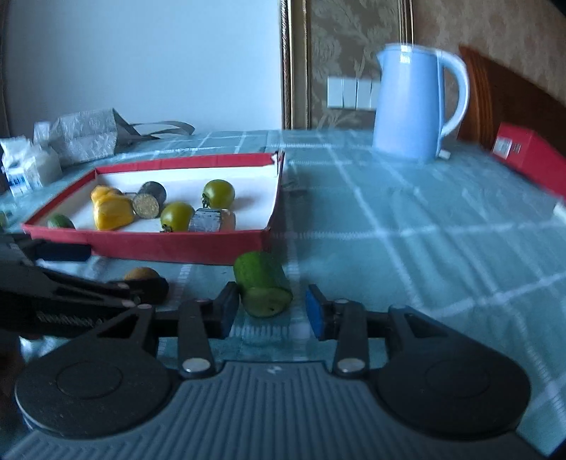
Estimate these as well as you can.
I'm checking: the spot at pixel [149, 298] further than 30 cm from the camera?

No.

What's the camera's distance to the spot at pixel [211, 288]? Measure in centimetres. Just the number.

19.0

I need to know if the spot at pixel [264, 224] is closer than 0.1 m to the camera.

No.

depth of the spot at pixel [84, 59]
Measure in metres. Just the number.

0.608

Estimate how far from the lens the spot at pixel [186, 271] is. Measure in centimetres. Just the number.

20.5

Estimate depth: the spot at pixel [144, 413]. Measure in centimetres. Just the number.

3.8

